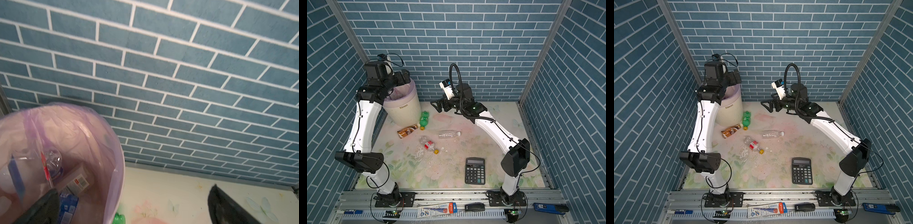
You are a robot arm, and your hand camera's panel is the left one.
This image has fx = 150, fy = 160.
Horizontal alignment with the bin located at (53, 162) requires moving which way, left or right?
left
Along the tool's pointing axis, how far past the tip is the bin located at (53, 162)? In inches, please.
8.6 in
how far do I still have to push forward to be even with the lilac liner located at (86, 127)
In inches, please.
9.3 in
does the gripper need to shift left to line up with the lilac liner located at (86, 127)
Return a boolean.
true
